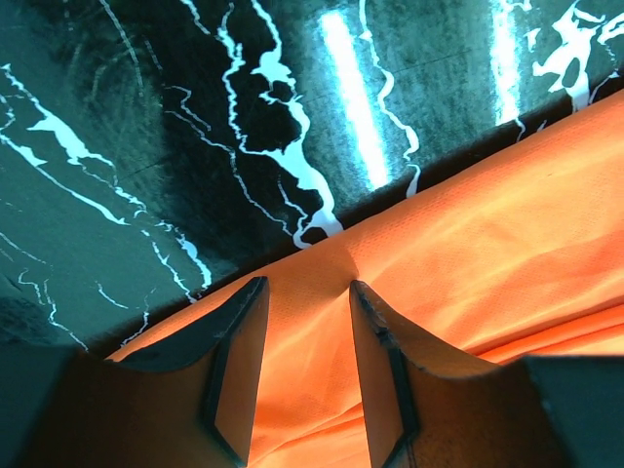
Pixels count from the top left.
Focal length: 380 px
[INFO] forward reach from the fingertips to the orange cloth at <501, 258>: 2 centimetres
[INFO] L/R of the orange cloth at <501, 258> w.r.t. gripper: right
